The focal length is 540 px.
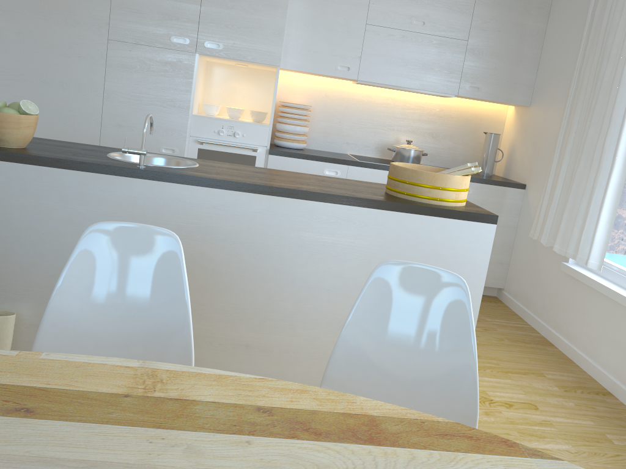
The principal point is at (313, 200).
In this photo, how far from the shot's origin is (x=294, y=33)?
13.2 ft

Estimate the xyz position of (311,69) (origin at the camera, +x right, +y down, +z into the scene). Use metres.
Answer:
(-0.01, -0.99, 4.09)

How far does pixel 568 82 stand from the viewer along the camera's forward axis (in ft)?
12.4

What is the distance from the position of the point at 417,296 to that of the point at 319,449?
690mm

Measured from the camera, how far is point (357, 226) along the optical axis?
7.44ft

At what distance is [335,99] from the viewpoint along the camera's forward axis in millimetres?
4535

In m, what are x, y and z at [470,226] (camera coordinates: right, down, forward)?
(0.67, 0.11, 2.31)

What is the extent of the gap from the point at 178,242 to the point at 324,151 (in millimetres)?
3168

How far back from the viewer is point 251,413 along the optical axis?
0.98 metres

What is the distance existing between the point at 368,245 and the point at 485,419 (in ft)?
3.33

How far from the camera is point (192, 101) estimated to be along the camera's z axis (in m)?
3.89

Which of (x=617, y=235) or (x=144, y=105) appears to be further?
(x=144, y=105)

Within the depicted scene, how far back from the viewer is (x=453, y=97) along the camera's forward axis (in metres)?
4.28

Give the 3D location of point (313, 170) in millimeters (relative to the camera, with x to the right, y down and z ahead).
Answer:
(2, -226, 4029)

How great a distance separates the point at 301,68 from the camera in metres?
4.09

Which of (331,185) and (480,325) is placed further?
(480,325)

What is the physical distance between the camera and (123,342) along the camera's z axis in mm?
1482

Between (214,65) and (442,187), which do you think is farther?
(214,65)

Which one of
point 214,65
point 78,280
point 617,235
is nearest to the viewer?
point 78,280

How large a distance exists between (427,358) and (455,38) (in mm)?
3234

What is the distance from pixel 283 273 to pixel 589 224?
1979 millimetres

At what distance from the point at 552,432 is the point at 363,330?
151cm

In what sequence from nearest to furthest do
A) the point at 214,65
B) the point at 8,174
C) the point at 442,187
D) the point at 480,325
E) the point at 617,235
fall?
the point at 8,174 → the point at 442,187 → the point at 617,235 → the point at 480,325 → the point at 214,65
